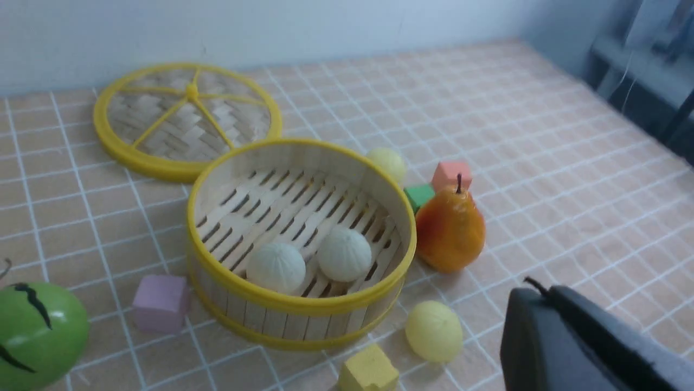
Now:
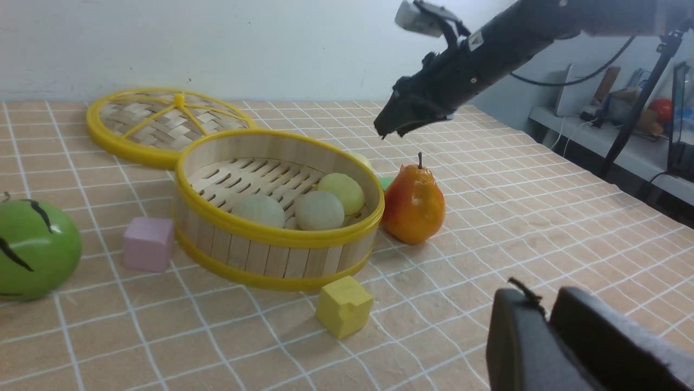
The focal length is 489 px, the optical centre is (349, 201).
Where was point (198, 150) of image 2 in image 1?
[213, 174]
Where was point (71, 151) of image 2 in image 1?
[79, 166]
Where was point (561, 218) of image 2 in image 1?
[617, 216]
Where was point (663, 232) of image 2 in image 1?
out of view
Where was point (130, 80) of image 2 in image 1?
[141, 60]
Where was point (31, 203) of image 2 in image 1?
[28, 294]
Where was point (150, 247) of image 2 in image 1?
[160, 316]
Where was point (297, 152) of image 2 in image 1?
[323, 162]
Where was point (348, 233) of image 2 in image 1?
[373, 293]
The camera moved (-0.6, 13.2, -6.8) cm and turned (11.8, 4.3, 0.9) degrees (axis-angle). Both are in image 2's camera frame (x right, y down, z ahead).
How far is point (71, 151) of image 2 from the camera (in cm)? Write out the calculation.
Match in image 1: (79, 166)
Lens distortion: small
Corrected for the turn = (79, 166) rotated by (-11.8, -4.3, -0.9) degrees = (27, 273)
Parallax in y = 273 - 151 = 122 px
Pixels from centre = 273 - 201 = 72 px
Depth = (focal length × move down - pixels from centre × move ahead) / parallax = (489 × 13.2 - 72 × (-6.8)) / 122 = (6454.8 - (-489.6)) / 122 = 6944.4 / 122 = 56.9 cm
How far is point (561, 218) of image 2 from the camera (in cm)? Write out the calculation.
Match in image 1: (617, 216)
Lens distortion: small
Corrected for the turn = (617, 216) rotated by (-11.8, -4.3, -0.9) degrees = (578, 312)
Parallax in y = 312 - 218 = 94 px
Pixels from centre = 312 - 201 = 111 px
Depth = (focal length × move down - pixels from centre × move ahead) / parallax = (489 × 13.2 - 111 × (-6.8)) / 94 = (6454.8 - (-754.8)) / 94 = 7209.6 / 94 = 76.7 cm
